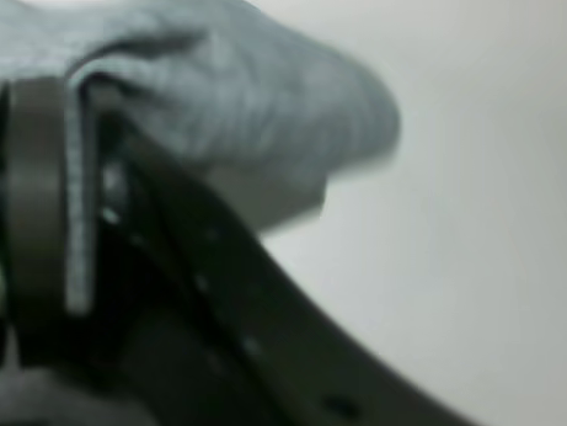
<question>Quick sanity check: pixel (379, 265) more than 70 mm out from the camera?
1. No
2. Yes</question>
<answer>2. Yes</answer>
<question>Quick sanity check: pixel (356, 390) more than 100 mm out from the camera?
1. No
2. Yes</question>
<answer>1. No</answer>
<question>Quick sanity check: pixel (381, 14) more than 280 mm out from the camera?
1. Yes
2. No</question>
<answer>2. No</answer>
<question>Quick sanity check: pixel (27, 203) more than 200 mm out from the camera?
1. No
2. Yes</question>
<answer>1. No</answer>
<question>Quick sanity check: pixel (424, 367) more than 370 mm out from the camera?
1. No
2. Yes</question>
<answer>1. No</answer>
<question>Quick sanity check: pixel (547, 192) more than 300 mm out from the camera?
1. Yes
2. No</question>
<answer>2. No</answer>
